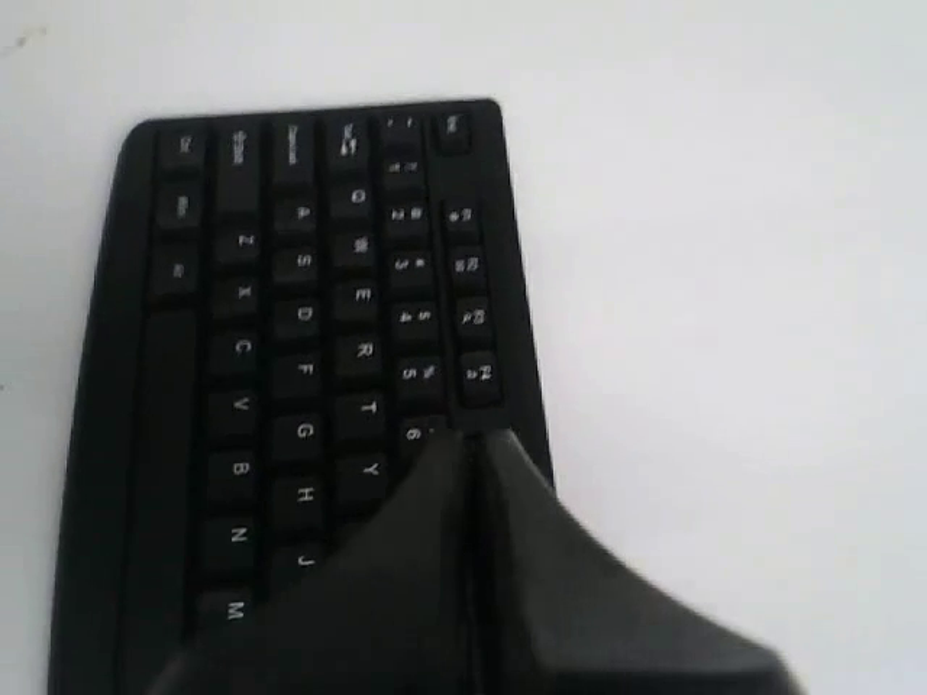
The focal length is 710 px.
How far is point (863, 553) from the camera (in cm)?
23.3
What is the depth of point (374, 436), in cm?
21.8
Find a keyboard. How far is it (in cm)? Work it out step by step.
Pixel: (310, 303)
Edges: (75, 411), (538, 382)
Size in pixels = √((538 − 75)² + (411 − 382)²) = 464 px
Real size ≈ 14.5 cm
Distance = focal length × real size ÷ size in pixels = 710 × 14.5 ÷ 464 = 22.2 cm
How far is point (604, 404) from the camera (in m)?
0.24
